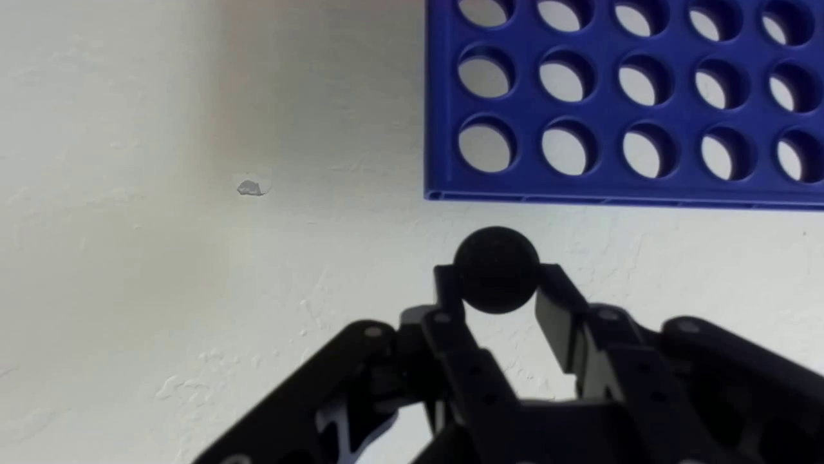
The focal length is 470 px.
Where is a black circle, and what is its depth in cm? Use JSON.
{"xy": [496, 256], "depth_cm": 16.7}
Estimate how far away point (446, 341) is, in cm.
11.4
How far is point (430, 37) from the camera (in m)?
0.198
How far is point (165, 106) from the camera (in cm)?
25.1
